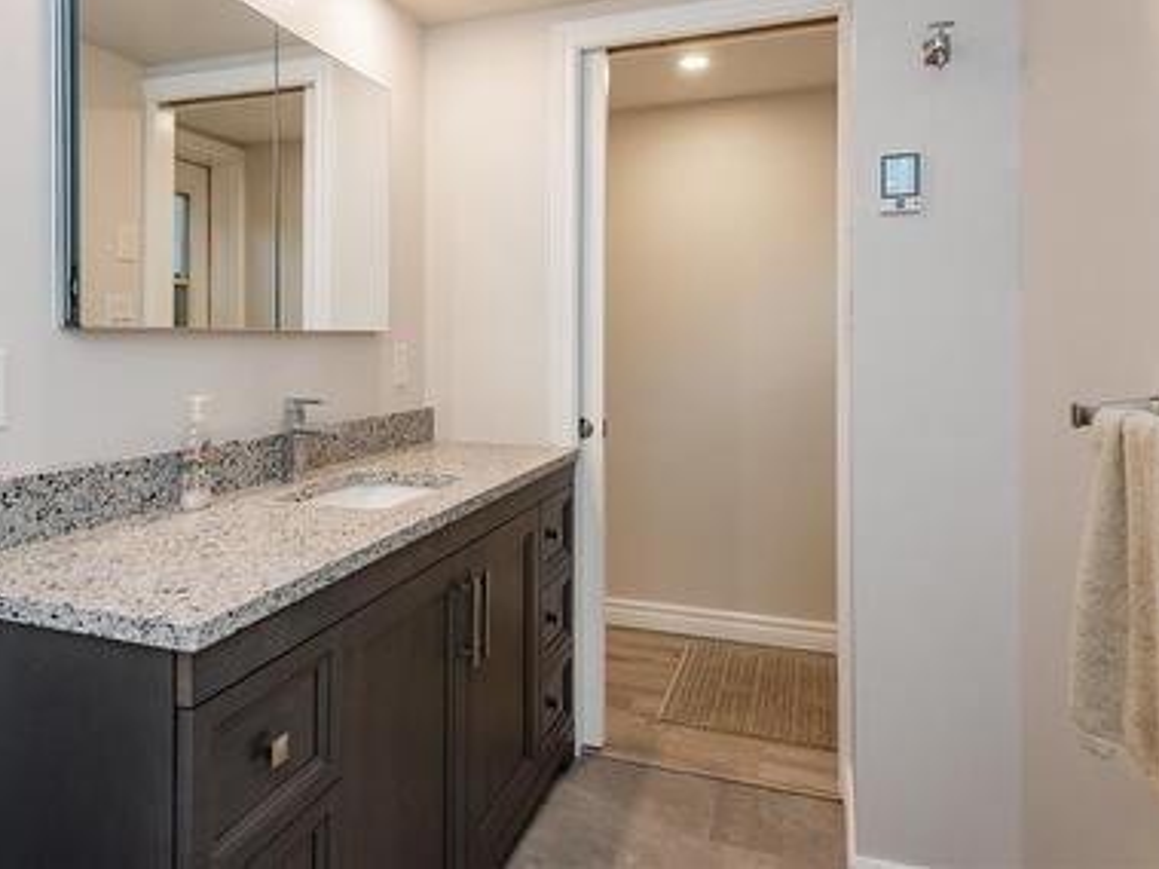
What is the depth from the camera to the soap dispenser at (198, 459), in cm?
165.4
